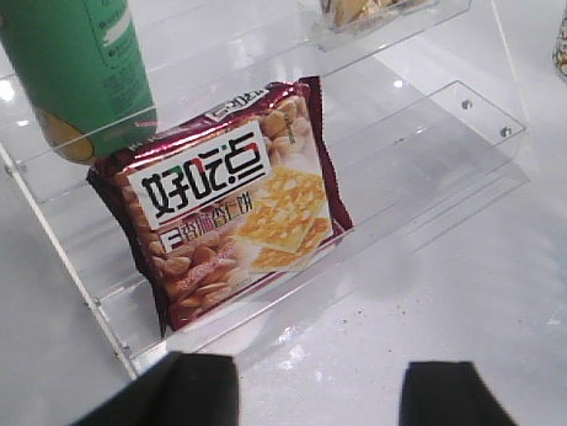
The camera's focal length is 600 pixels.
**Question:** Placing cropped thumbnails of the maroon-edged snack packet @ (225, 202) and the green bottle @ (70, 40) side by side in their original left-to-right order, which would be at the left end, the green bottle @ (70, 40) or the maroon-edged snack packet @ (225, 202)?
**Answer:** the green bottle

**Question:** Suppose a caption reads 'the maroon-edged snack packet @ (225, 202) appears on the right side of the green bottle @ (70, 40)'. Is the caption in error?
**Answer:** no

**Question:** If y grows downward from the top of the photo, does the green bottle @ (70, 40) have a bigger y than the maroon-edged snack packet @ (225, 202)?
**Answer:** no

